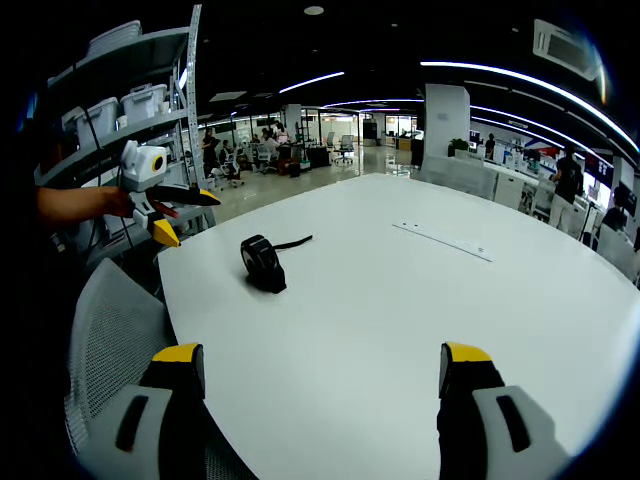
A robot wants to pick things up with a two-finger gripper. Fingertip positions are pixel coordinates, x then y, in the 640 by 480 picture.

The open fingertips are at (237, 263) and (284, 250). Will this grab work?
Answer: Yes

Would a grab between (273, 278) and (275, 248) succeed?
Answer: No

